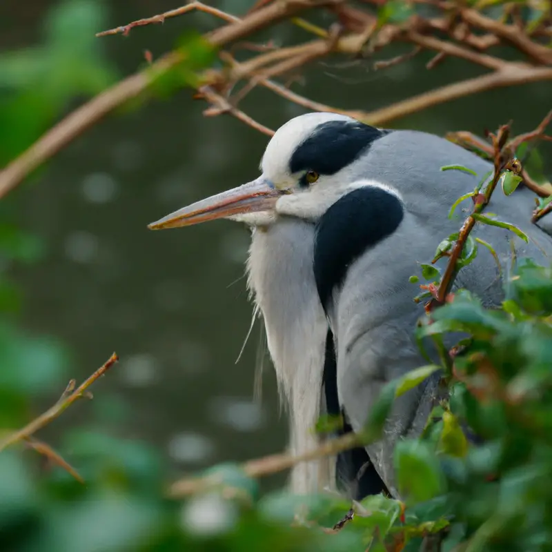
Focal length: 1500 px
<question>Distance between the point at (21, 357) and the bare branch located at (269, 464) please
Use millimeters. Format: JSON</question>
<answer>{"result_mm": 243}</answer>
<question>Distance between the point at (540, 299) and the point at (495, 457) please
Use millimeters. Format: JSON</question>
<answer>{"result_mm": 132}</answer>
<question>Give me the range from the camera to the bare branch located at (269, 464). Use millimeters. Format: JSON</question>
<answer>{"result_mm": 1156}</answer>
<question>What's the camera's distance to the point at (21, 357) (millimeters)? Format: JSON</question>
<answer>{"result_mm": 1001}</answer>
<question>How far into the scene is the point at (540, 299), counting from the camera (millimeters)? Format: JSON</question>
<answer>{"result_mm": 1203}</answer>
